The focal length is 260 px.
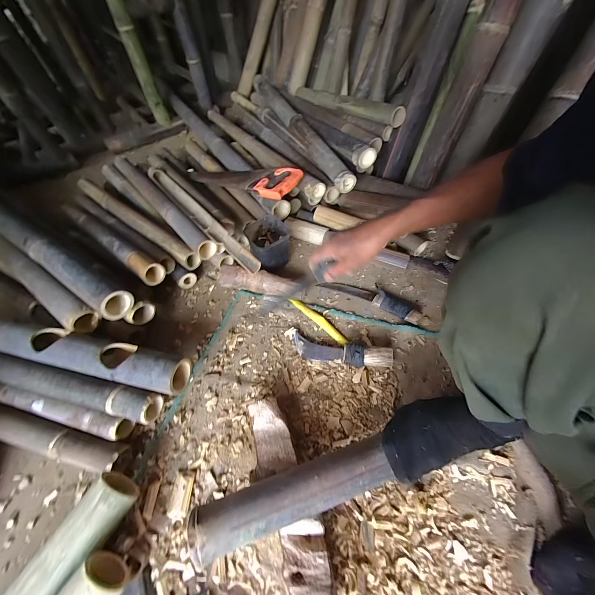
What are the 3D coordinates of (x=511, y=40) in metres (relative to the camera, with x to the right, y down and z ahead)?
(0.450, -0.541, 0.546)

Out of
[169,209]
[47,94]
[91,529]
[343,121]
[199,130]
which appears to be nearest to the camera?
[91,529]

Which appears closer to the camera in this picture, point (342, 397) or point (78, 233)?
point (342, 397)

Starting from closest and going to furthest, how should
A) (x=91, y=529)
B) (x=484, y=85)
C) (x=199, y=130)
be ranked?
(x=91, y=529)
(x=484, y=85)
(x=199, y=130)

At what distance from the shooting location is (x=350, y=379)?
602mm

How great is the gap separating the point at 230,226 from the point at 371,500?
27.48 inches

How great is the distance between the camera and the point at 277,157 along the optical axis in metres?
0.873

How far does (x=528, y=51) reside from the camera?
21.59 inches

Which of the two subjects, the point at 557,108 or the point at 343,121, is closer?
the point at 557,108

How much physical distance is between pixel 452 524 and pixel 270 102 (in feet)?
4.345

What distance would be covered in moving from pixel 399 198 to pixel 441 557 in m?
0.759

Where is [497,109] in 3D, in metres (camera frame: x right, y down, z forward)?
(0.469, -0.442, 0.609)

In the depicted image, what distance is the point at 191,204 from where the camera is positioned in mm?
789

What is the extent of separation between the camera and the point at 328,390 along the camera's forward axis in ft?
1.948

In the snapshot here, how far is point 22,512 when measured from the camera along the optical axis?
49.4 centimetres

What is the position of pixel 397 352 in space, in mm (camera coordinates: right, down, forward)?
(244, 133, 631)

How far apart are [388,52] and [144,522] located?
1.325m

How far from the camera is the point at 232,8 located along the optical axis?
4.636 ft

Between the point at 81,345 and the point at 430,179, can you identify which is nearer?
the point at 81,345

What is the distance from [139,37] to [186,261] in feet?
7.744

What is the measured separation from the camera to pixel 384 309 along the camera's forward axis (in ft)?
2.276

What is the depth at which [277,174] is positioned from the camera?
0.763 meters

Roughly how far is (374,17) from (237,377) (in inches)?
54.07
